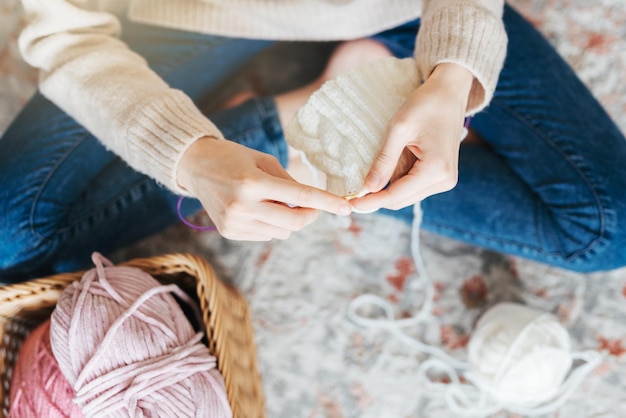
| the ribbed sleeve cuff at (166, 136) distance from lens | 81 centimeters |
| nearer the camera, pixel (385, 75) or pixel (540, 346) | pixel (385, 75) |
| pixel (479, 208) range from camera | 101 centimeters |
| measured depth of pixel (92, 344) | 87 centimeters |
